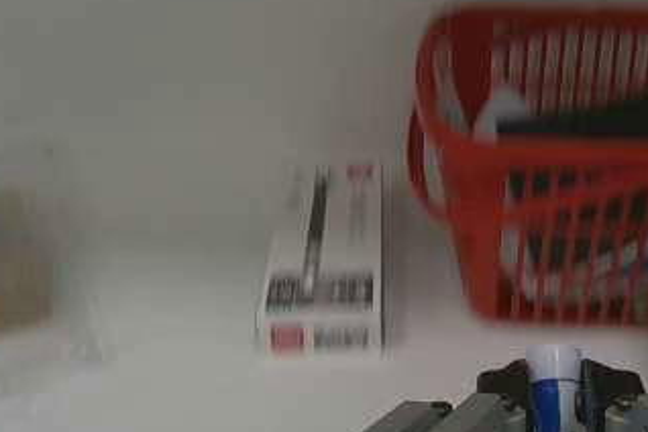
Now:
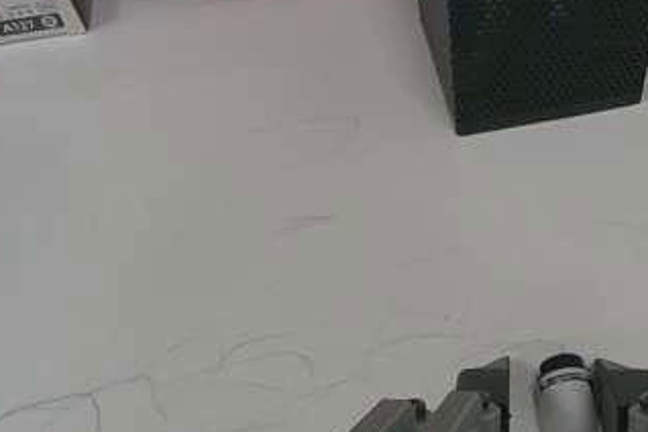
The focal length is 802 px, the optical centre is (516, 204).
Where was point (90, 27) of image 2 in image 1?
[385, 345]
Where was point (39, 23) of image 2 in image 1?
[349, 339]
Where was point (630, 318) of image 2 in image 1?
out of view
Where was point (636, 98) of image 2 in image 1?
out of view
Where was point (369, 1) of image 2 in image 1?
[620, 355]
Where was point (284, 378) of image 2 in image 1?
out of view
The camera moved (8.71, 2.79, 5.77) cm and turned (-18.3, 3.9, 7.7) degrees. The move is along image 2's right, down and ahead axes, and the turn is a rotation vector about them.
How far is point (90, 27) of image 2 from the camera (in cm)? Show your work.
Same point in image 1: (385, 345)
Lens distortion: small
With the camera's turn undone = (385, 345) rotated by (18.3, -3.9, -7.7) degrees = (332, 108)
Disparity in x = 332 - 90 = 242 px
Pixels from centre = 332 - 516 = -184 px
Depth = (focal length · move right - pixels from centre · move ahead) / disparity = (802 · 8.71 - (-184) · 5.77) / 242 = (6985.42 - (-1061.68)) / 242 = 8047.1 / 242 = 33.3 cm
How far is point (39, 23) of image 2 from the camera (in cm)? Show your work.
Same point in image 1: (349, 339)
Lens distortion: small
With the camera's turn undone = (349, 339) rotated by (18.3, -3.9, -7.7) degrees = (295, 107)
Disparity in x = 295 - 39 = 256 px
Pixels from centre = 295 - 516 = -221 px
Depth = (focal length · move right - pixels from centre · move ahead) / disparity = (802 · 8.71 - (-221) · 5.77) / 256 = (6985.42 - (-1275.17)) / 256 = 8260.59 / 256 = 32.3 cm
